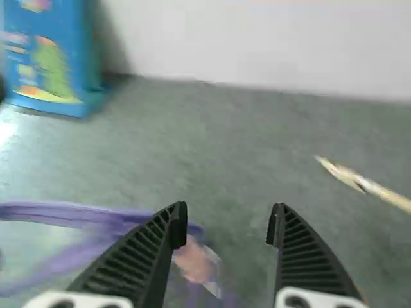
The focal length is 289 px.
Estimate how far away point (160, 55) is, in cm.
50.8
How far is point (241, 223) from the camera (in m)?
0.313
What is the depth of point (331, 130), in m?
0.367
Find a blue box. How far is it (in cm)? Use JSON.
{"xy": [48, 57], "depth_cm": 47.3}
